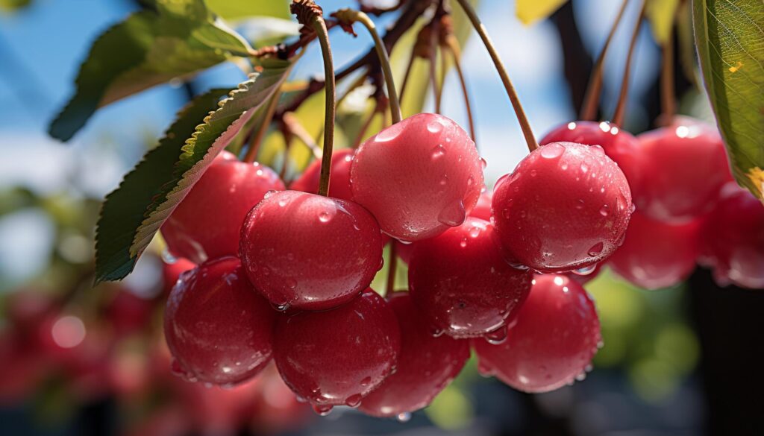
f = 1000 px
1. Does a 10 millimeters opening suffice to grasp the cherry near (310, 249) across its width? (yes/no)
No
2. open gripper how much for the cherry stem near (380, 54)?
2 millimeters
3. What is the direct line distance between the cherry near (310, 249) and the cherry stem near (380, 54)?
43 millimeters
